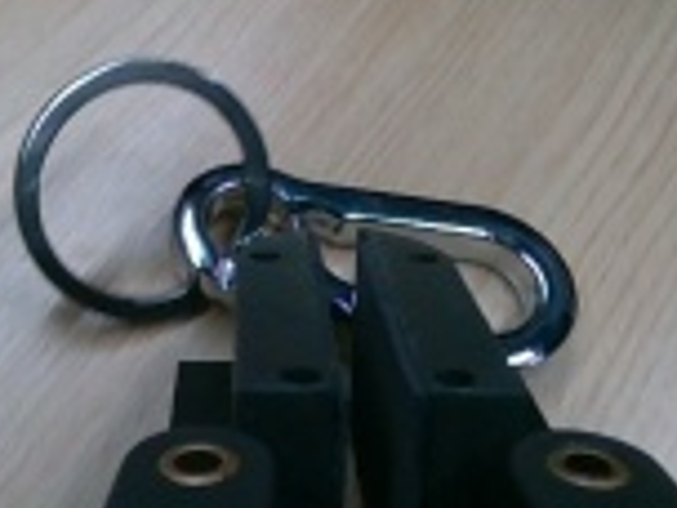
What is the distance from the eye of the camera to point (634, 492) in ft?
0.217

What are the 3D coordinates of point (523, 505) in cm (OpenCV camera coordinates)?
(1.2, 1.7, 6.6)

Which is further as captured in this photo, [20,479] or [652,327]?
[652,327]

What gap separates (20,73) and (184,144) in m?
0.025

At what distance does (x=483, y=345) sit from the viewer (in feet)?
0.253

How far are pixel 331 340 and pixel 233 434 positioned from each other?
14mm

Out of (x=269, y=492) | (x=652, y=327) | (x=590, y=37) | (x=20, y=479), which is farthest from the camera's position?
(x=590, y=37)

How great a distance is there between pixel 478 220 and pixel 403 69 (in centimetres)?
2.7

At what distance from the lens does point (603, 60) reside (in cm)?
14.2

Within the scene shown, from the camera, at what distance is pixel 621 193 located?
131mm

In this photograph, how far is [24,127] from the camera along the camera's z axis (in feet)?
0.404

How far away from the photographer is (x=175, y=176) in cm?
12.3

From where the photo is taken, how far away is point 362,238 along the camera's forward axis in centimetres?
9.4

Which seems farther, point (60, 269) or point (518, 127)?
point (518, 127)

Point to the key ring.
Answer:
(135, 189)

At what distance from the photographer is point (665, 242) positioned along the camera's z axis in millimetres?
128

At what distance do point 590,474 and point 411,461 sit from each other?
13 mm

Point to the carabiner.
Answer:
[452,216]

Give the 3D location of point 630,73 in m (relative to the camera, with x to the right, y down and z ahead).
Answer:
(0.041, -0.026, 0.141)
